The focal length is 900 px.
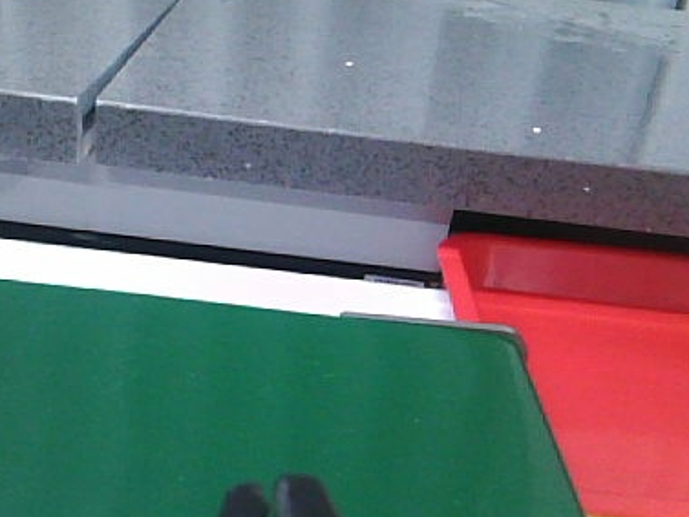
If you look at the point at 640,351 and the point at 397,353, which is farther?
the point at 640,351

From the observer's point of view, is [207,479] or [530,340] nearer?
[207,479]

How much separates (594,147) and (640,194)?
0.132ft

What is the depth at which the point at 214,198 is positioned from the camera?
545mm

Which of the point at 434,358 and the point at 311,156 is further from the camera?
the point at 311,156

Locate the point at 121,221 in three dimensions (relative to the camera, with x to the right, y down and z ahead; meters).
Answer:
(-0.139, -0.023, 0.554)

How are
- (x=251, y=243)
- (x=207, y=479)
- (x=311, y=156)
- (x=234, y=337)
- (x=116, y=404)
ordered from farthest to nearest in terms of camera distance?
(x=251, y=243)
(x=311, y=156)
(x=234, y=337)
(x=116, y=404)
(x=207, y=479)

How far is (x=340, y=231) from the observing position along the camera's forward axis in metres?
0.557

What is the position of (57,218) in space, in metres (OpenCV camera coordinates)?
(-0.179, -0.025, 0.553)

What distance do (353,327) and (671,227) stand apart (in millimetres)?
255

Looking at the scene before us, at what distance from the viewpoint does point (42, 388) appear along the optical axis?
0.990 ft

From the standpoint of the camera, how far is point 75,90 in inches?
20.30

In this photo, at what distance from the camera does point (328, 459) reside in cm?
29.1

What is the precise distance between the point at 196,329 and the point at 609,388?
0.243 meters

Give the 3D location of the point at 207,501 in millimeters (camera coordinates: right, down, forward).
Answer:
(-41, 73, 265)

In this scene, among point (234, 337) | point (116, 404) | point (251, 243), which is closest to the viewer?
point (116, 404)

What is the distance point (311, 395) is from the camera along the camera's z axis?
0.321 m

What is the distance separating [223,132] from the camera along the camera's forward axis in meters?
0.514

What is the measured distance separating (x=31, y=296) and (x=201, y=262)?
20.3 centimetres

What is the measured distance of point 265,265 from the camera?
56.7 cm

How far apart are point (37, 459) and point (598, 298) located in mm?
389

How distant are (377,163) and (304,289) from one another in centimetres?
8.6

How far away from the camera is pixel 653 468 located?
1.405 feet
